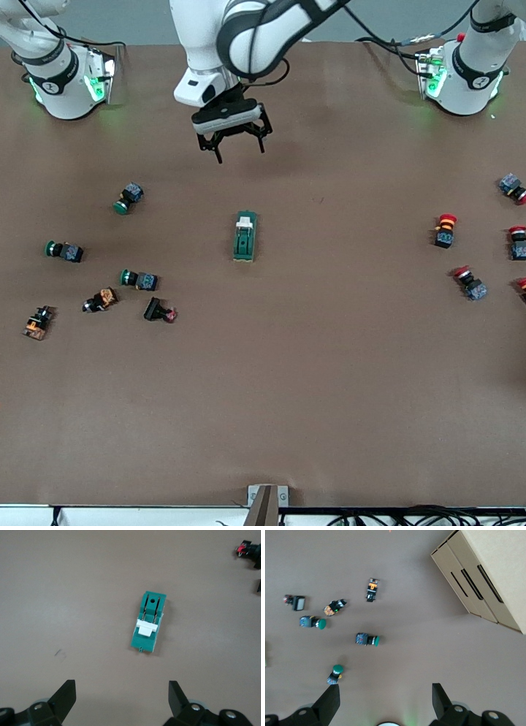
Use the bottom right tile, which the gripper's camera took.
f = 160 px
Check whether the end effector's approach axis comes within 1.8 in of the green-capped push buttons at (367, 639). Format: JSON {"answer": false}
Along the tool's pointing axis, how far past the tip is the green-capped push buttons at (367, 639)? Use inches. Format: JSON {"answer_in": 15.4}
